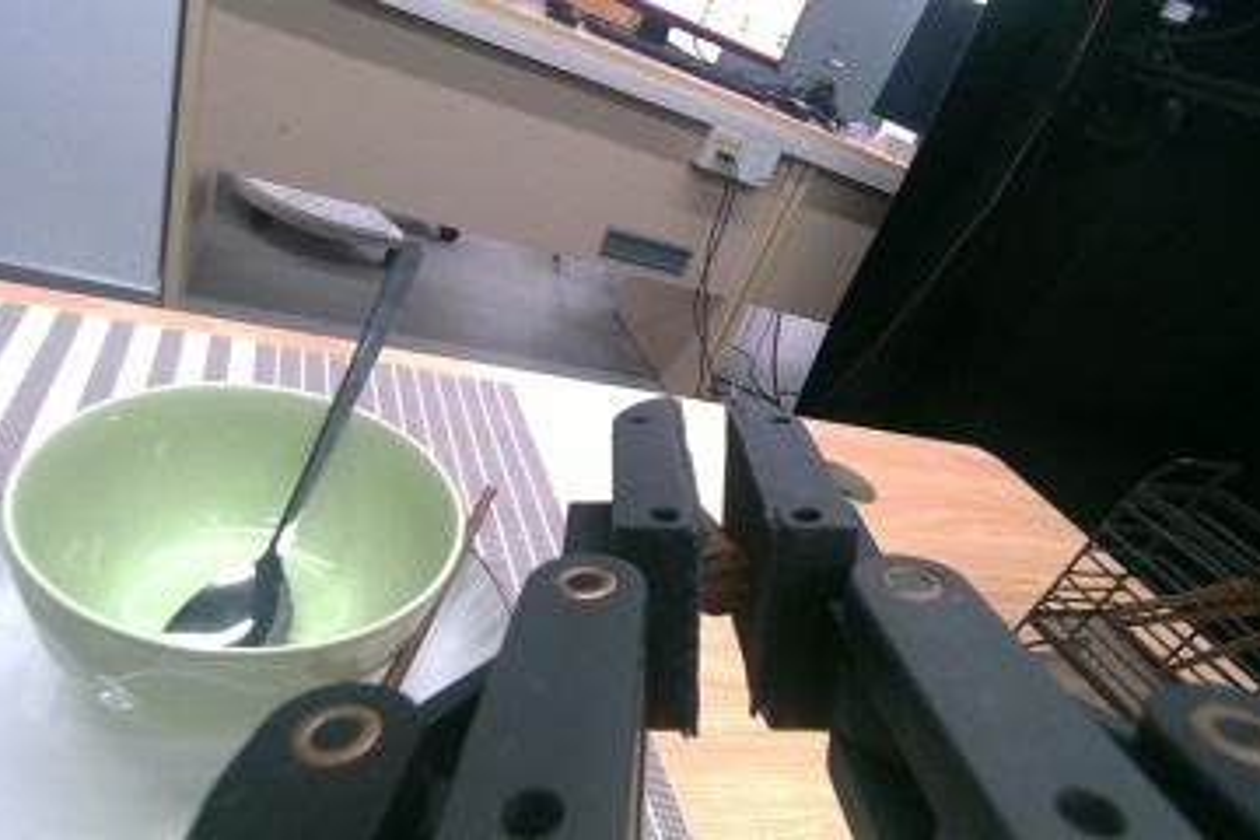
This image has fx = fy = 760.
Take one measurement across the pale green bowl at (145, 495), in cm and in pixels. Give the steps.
True size ≈ 11.9 cm
Edge pixels: (38, 624), (426, 454)
Size in the image = √((426 - 38)² + (624 - 454)²) = 424 px
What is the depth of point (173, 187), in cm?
127.5
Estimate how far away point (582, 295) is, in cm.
234.7
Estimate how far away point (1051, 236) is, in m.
1.47
